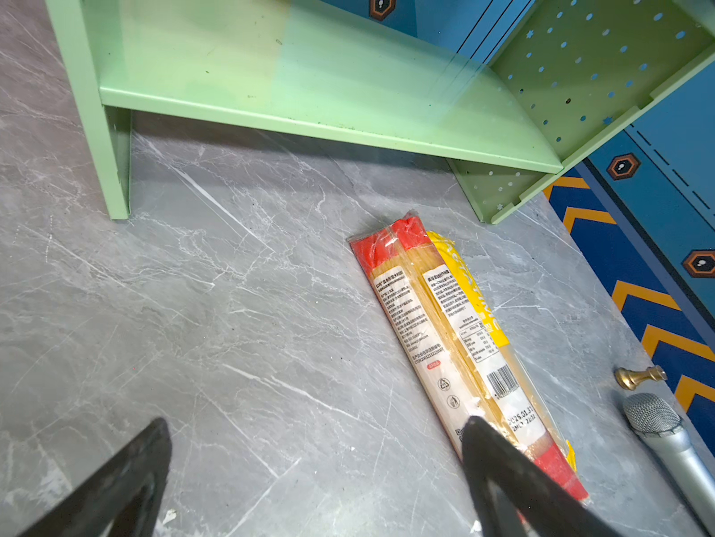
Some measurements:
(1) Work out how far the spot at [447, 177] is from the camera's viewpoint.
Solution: Roughly 53.5cm.
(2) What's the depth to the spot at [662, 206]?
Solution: The depth is 60.0cm.
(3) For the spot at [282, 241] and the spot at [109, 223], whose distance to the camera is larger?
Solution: It's the spot at [282, 241].
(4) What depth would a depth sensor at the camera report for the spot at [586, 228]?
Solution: Roughly 68.8cm.
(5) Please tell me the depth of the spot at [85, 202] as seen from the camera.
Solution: That's 22.9cm.
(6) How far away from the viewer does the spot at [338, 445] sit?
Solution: 25.0cm.
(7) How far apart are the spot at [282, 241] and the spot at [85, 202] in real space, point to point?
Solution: It comes to 17.6cm.
